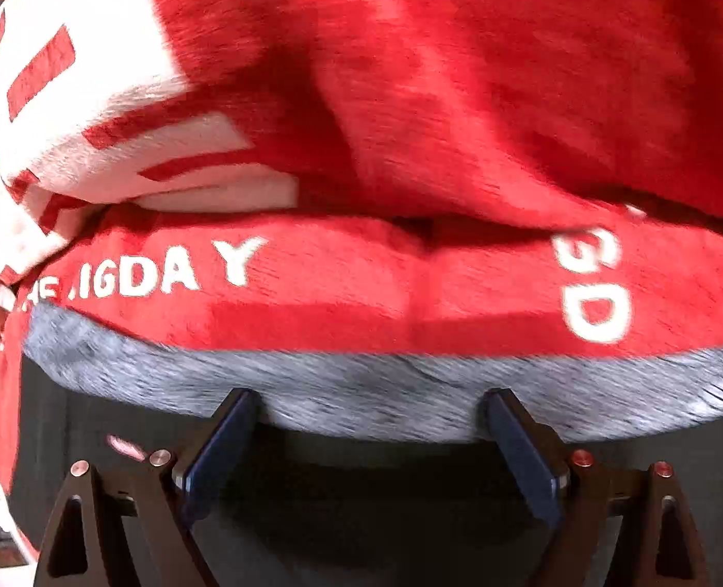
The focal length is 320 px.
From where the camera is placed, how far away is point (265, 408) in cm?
12.5

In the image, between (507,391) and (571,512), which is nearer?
(571,512)

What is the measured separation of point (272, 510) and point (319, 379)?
0.062m

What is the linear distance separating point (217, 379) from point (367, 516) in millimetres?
86

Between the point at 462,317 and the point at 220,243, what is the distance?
0.358 feet

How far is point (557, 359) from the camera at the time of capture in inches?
4.32

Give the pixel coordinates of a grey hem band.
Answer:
(368, 385)

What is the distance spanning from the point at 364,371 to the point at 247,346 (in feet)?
0.166

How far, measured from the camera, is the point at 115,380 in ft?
0.457

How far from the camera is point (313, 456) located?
0.383 ft

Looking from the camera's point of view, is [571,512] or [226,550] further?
[226,550]

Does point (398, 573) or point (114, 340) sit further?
point (114, 340)

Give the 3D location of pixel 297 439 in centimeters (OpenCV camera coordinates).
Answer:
(-2.7, 6.0, 12.1)

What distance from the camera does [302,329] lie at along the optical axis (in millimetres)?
125

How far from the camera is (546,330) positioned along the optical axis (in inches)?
4.37

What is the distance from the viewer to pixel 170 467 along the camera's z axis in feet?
0.221

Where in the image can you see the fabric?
(59, 107)

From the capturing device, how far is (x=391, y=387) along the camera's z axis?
0.119 metres

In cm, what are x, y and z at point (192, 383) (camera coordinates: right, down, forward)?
(-7.9, 4.1, 13.1)
